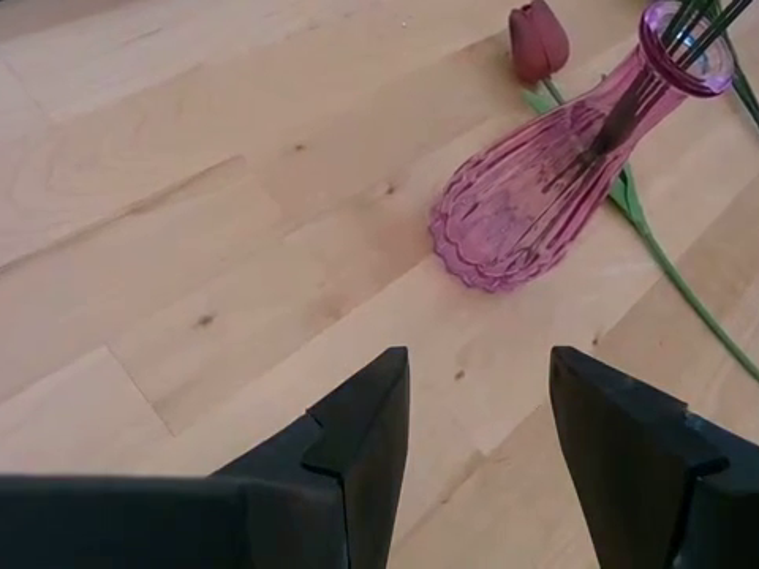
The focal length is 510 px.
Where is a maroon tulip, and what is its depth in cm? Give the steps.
Location: (539, 38)
Edge pixels: (513, 52), (563, 29)
Span in the image = sqrt((563 - 513)^2 + (52 - 29)^2) = 55 px
True span: about 3.4 cm
Depth = focal length * true span / span in the image = 510 * 3.4 / 55 = 31.5 cm
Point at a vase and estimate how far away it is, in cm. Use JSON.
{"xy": [525, 192], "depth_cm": 22.2}
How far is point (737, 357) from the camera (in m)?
0.324
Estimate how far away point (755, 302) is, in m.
0.347
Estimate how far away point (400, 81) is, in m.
0.306
